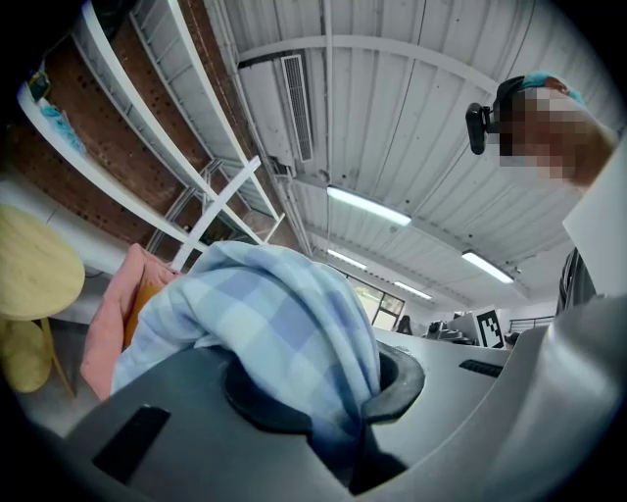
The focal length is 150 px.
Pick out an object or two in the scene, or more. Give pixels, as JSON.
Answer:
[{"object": "pink armchair", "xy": [103, 327]}]

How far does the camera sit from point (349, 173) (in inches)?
78.79

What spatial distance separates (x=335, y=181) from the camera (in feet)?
7.553

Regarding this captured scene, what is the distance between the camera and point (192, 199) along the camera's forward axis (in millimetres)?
1382

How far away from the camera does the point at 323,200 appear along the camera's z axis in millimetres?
2940

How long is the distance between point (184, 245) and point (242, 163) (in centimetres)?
86.9

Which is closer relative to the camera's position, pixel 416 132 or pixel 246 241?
pixel 416 132

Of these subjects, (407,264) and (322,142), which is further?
(407,264)

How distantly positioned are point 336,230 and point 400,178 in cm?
229.1

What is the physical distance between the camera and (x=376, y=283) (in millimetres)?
5577

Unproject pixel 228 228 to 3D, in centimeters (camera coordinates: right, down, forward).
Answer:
(-136.1, -34.1, 208.9)

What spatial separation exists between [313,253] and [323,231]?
5.908ft

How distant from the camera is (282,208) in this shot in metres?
3.274

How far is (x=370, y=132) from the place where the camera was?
1.329 metres

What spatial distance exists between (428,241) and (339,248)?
8.743ft

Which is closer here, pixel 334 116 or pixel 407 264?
pixel 334 116

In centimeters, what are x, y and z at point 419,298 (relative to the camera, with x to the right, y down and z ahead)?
(422.6, 195.8, 521.8)

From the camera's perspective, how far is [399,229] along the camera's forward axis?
255.7cm
